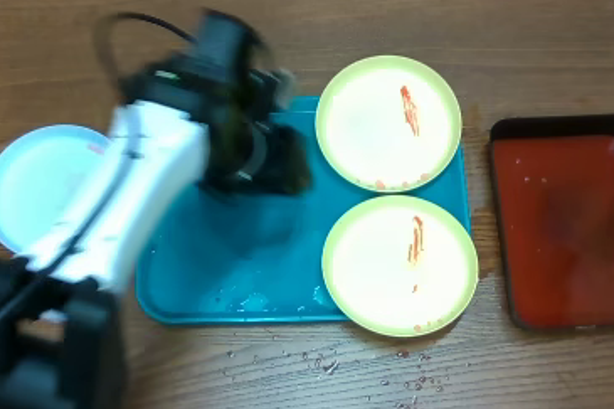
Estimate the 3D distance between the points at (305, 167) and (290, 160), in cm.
5.4
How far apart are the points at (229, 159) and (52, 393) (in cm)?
30.9
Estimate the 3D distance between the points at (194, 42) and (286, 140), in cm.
13.9
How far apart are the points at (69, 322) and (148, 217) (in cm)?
11.9
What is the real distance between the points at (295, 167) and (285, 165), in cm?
2.1
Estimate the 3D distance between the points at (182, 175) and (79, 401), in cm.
19.7
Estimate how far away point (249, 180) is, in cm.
76.7
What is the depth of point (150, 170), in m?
0.545
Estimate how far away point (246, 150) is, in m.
0.732
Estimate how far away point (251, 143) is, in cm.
73.8
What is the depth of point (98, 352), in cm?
46.6
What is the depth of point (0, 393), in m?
0.492
